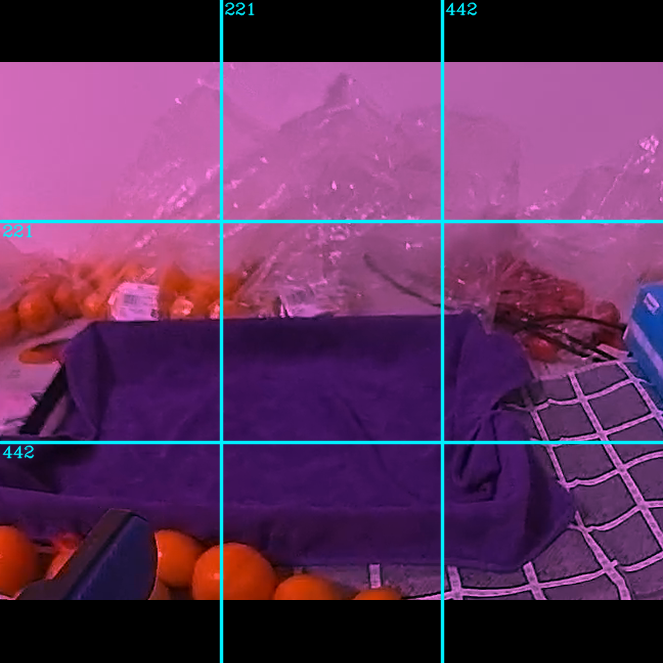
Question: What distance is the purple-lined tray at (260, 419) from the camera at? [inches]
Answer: 17.5

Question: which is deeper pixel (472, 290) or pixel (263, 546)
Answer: pixel (472, 290)

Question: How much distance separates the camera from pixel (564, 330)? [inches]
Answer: 19.2

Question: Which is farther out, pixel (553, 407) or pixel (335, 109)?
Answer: pixel (335, 109)

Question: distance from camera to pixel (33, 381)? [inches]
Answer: 19.9

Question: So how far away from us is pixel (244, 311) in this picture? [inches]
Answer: 20.6

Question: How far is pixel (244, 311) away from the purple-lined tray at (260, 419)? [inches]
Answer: 4.5

